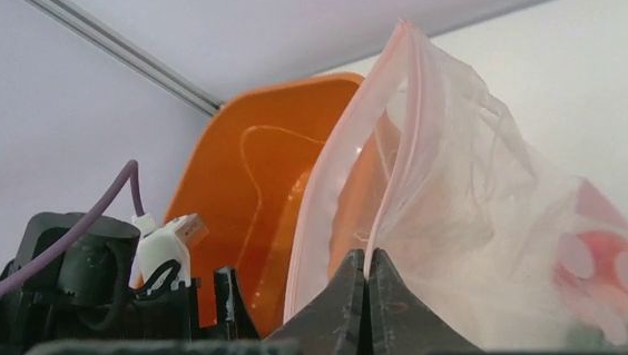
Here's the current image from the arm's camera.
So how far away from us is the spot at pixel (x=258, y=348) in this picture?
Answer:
Estimated at 3.4 centimeters.
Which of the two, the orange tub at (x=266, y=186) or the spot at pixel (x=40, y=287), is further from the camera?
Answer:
The more distant is the orange tub at (x=266, y=186).
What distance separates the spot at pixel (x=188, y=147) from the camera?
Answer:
The depth is 98.0 centimeters.
